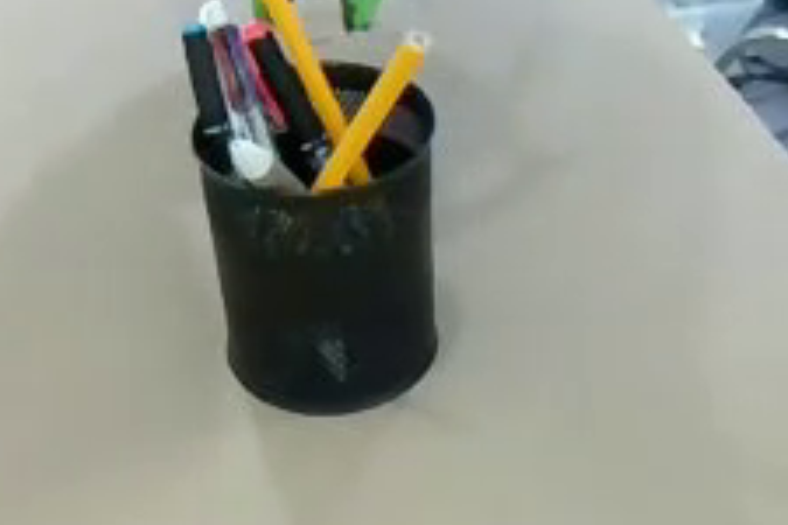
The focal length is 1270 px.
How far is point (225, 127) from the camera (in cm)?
40.9
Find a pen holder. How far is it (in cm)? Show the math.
Position in the image: (327, 274)
Edge pixels: (218, 277), (429, 242)
Size in the image = sqrt((429 - 218)**2 + (277 - 242)**2) = 214 px
Actual size ~ 7.3 cm
Distance = focal length * actual size / size in the image = 1270 * 7.3 / 214 = 43.3 cm
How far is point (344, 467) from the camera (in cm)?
43.4
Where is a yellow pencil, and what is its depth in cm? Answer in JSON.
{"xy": [404, 64], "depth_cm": 39.5}
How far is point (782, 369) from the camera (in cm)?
47.0
